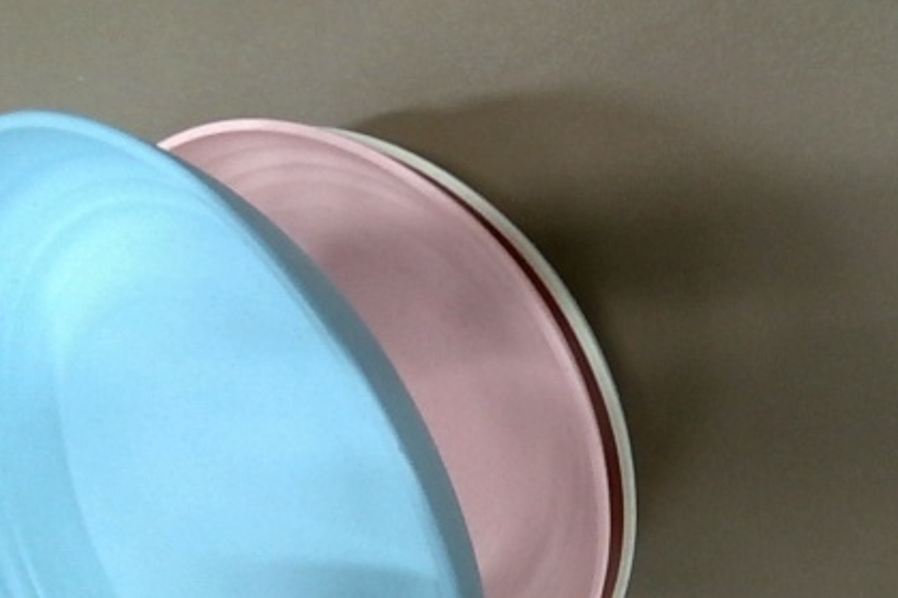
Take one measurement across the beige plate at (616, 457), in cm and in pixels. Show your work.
True size ≈ 15.0 cm
Edges: (300, 125), (624, 591)
Apparent size = √((624 - 300)² + (591 - 125)²) = 568 px
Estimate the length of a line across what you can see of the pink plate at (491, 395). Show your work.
True size ≈ 15.1 cm
Edges: (299, 124), (625, 592)
Apparent size = √((625 - 299)² + (592 - 124)²) = 570 px
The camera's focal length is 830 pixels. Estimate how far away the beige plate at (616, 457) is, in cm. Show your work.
Distance = focal length × true size / apparent size = 830 × 15.0 / 568 = 21.9 cm
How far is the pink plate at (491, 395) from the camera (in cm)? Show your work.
Distance = focal length × true size / apparent size = 830 × 15.1 / 570 = 22.0 cm
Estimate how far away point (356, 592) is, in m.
0.191
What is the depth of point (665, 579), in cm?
23.7
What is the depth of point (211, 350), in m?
0.190
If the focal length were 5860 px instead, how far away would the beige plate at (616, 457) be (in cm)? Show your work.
Distance = focal length × true size / apparent size = 5860 × 15.0 / 568 = 154.8 cm
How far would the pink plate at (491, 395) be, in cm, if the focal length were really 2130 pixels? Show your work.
Distance = focal length × true size / apparent size = 2130 × 15.1 / 570 = 56.4 cm
